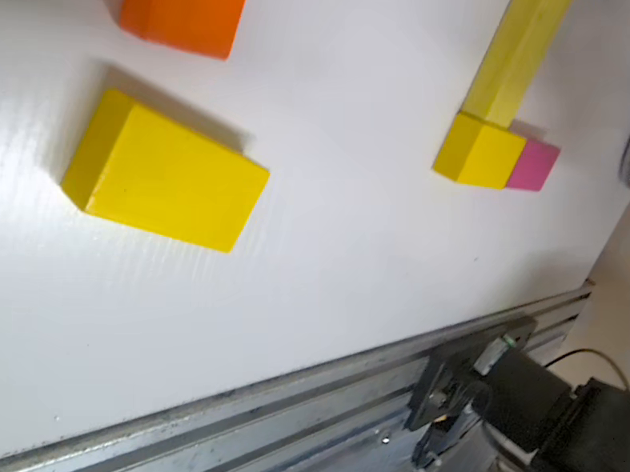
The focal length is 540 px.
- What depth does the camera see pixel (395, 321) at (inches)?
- 13.5 in.
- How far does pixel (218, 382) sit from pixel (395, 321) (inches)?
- 5.5 in.
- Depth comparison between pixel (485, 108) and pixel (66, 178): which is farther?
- Pixel (485, 108).
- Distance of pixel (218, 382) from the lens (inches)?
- 9.3 in.
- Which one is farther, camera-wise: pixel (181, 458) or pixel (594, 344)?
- Pixel (594, 344).
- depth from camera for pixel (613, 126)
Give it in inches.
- 18.5 in.
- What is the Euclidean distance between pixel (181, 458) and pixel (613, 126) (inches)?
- 16.2 in.
